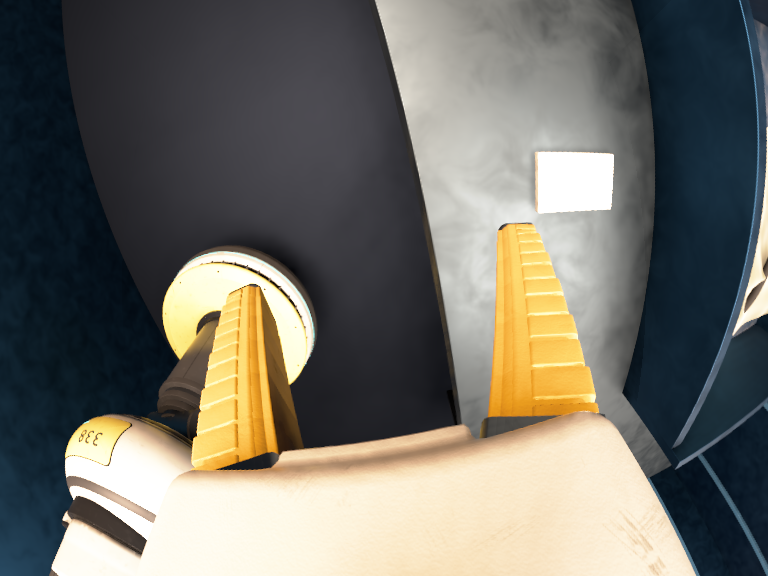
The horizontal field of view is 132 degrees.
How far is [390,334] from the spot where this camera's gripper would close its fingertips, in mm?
1017

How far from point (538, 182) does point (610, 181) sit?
0.345 ft

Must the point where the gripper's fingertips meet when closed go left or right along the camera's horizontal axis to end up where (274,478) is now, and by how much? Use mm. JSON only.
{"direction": "left", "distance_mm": 17}

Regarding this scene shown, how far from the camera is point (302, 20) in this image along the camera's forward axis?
0.704 metres

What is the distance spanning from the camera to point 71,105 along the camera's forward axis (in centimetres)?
69.7

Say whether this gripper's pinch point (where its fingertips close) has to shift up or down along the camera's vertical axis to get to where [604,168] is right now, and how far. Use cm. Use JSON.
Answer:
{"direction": "up", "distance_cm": 13.7}

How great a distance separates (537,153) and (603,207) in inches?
4.58

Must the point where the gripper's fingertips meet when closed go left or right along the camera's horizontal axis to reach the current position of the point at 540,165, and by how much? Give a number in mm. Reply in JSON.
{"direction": "right", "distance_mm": 173}

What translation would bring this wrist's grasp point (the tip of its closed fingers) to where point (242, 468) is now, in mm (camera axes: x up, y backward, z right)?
(-44, 109, -28)

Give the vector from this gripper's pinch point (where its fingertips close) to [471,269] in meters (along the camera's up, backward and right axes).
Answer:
(0.017, -0.218, 0.105)

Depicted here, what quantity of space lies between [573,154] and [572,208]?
0.064 meters

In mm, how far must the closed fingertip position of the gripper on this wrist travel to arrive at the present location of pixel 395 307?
957

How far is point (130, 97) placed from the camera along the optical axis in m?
0.745

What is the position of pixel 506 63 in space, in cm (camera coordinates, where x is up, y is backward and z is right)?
(23.6, -28.0, 12.9)

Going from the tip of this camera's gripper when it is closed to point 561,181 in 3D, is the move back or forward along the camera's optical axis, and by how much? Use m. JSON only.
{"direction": "forward", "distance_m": 0.161}

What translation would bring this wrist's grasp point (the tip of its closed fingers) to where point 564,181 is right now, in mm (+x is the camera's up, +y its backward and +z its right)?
(116, -160, 207)

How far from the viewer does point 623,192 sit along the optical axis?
34.2 cm

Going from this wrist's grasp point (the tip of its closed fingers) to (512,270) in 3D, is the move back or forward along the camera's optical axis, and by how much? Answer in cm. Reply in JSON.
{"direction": "back", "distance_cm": 5.7}

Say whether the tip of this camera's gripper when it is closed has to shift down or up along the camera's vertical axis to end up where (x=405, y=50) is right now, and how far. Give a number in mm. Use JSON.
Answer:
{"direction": "up", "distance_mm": 232}

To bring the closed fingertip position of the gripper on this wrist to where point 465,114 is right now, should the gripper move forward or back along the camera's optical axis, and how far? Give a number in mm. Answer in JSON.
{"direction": "forward", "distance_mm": 138}
